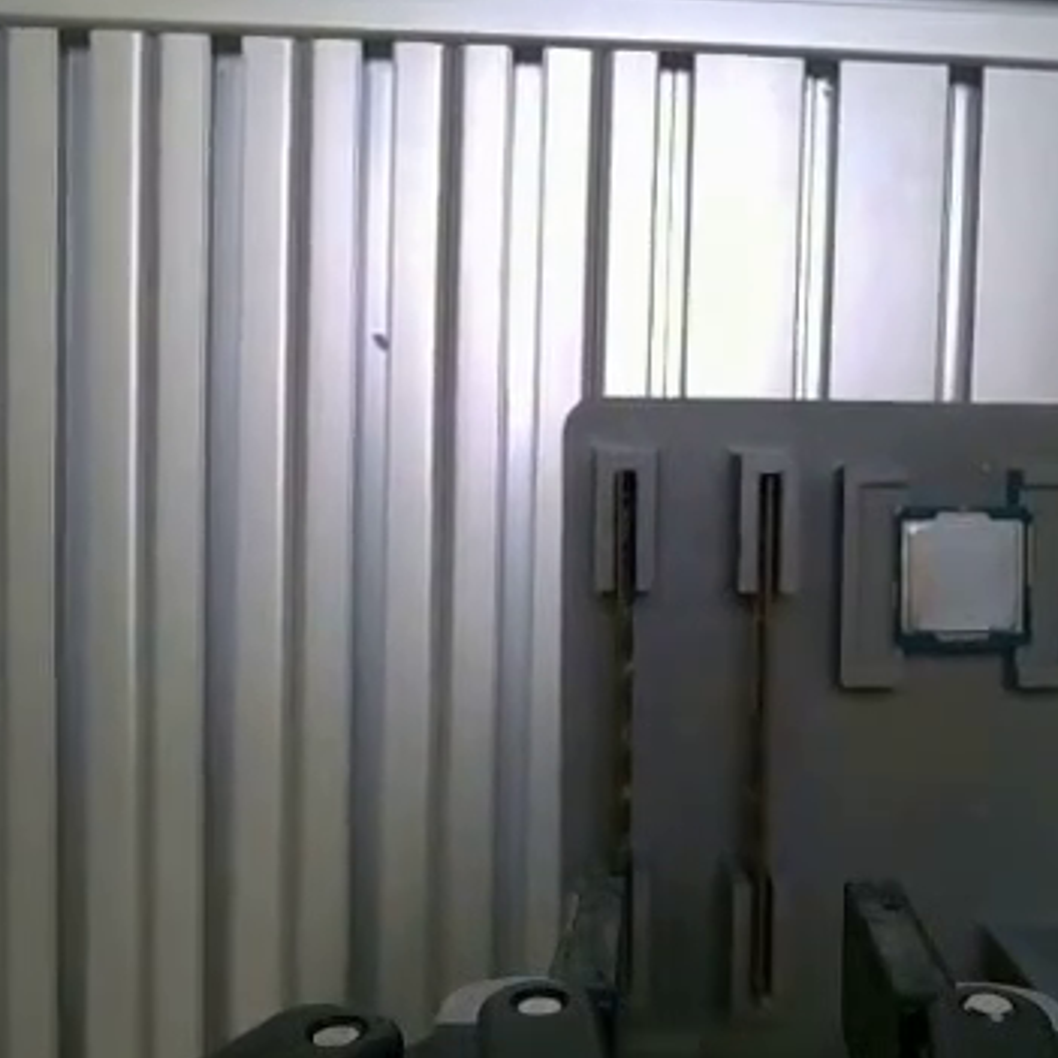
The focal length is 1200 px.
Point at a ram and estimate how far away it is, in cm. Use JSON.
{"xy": [767, 715], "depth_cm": 31.7}
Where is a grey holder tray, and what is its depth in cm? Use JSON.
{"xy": [954, 806], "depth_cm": 32.4}
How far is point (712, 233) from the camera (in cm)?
32.0
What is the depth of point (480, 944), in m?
0.33
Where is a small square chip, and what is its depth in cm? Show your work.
Location: (966, 577)
Edge pixels: (964, 510), (964, 643)
Size in pixels = 643 - 510 = 133 px
Physical size: about 3.5 cm
Depth = focal length * physical size / size in pixels = 1200 * 3.5 / 133 = 31.6 cm
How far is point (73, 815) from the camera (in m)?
0.32
